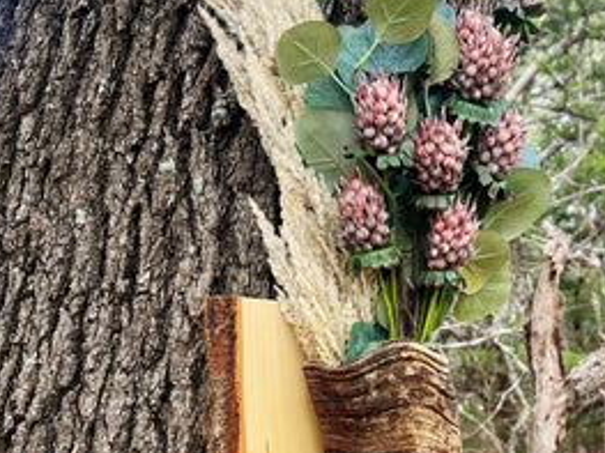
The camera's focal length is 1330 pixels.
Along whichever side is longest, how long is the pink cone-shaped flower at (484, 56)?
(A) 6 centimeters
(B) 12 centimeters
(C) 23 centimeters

A

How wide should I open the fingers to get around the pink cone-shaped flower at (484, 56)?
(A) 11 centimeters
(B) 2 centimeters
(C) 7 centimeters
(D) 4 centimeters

D

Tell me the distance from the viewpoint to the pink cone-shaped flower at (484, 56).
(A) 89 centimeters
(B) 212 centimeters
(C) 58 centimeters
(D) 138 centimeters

A

